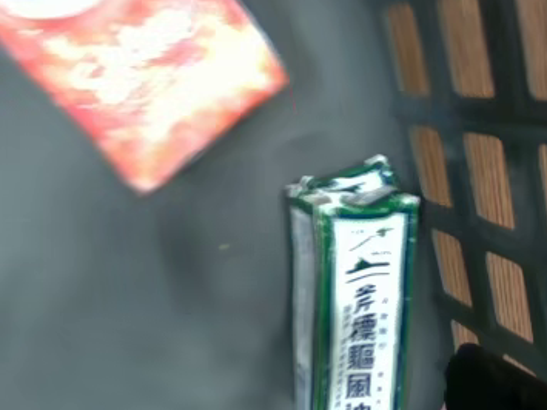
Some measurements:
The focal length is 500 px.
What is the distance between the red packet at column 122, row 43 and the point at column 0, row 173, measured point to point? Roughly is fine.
63 millimeters
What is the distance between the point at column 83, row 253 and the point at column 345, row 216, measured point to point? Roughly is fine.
87 millimeters
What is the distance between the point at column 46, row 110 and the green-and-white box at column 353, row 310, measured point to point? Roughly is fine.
116 millimeters
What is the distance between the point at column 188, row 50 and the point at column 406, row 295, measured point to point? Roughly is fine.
101 millimeters
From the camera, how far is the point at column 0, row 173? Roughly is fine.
150 millimeters
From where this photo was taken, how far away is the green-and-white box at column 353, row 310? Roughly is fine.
164 millimeters
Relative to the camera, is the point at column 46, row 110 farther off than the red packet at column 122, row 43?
yes
